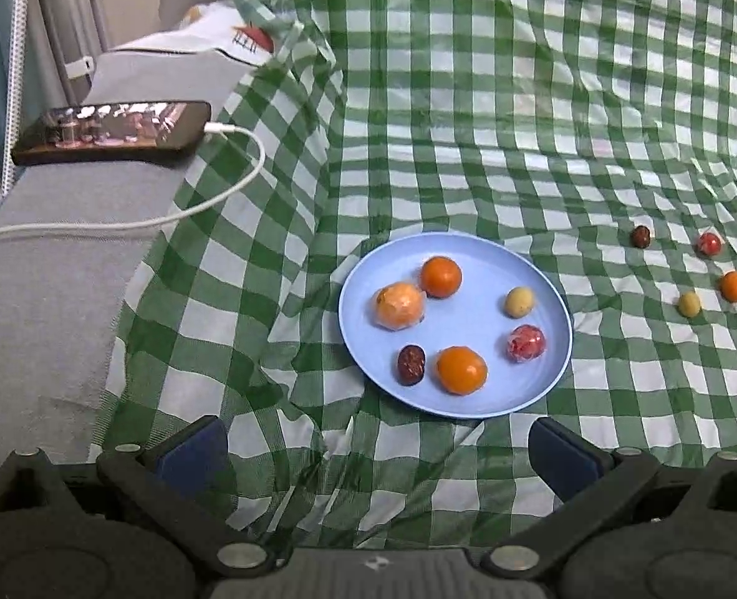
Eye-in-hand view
Tell me the distance between the camera and the wrapped orange located at [398, 305]. Give it in cm.
Answer:
37.7 centimeters
How much distance separates the camera from the spot at pixel [452, 416]? Give it in cm.
Answer:
32.3 centimeters
Depth to the yellow fruit located at [518, 302], please. Give it in cm.
Answer:
40.0 centimeters
how far the spot at pixel [425, 310] from the dark date located at [411, 364]
Give it in cm.
Answer:
6.7 centimeters
Which has the larger depth value, the wrapped red fruit located at [526, 343] or the grey armrest located at [40, 292]?
Answer:
The wrapped red fruit
The dark date located at [411, 364] vs the green-checked cloth located at [520, 98]: is the first one nearer the camera?
Answer:
Yes
Of the spot at pixel [425, 310] and the phone located at [115, 133], which sits deeper in the scene?
Answer:
The spot at pixel [425, 310]
How far is the blue plate located at [476, 401] from where the picture was taken? Give it in cm.
Answer:
34.8 centimeters
